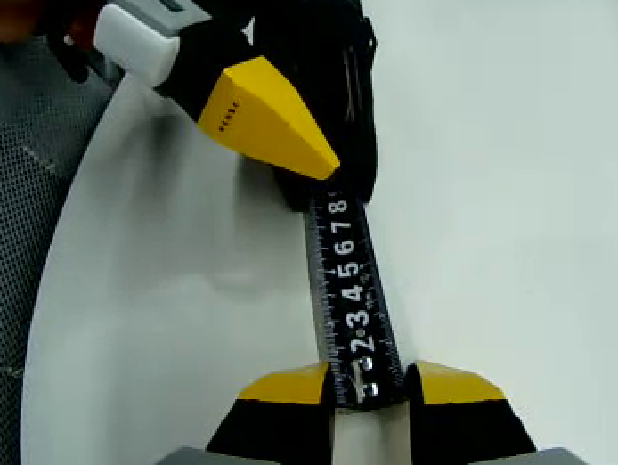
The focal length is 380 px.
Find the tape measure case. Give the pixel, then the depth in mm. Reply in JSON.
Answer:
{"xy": [326, 63], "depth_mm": 123}

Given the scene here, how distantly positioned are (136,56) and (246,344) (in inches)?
4.40

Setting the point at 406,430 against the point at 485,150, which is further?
the point at 485,150

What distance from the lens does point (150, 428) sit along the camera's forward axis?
0.417 feet

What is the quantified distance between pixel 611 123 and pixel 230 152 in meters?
0.227

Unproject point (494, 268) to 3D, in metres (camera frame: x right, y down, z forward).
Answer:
(0.074, 0.016, 0.139)

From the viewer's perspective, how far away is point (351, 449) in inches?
4.49

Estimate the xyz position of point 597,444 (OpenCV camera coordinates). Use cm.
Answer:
(10.0, 8.3, 9.2)

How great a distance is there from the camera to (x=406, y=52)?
22.6 centimetres

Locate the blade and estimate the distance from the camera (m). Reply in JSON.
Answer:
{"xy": [349, 287], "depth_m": 0.134}

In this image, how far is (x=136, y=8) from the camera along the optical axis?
0.334 feet

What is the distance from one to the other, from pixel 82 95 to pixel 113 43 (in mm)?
182

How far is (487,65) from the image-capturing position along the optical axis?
20.9cm

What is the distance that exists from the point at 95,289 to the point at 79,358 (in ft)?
0.118

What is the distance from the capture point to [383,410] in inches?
4.69

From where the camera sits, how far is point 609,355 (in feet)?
0.354

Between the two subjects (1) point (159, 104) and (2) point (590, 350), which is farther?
(1) point (159, 104)

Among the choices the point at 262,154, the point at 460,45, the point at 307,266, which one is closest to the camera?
the point at 262,154

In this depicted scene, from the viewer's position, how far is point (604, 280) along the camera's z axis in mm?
124
